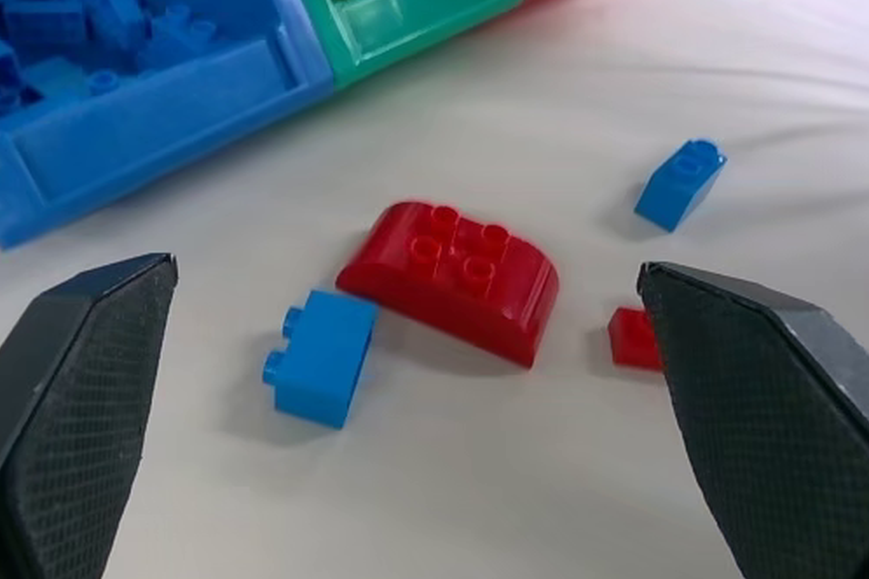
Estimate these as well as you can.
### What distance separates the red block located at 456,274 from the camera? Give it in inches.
That's 8 in.

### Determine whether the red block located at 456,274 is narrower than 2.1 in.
yes

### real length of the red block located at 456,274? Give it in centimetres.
Around 6 cm long.

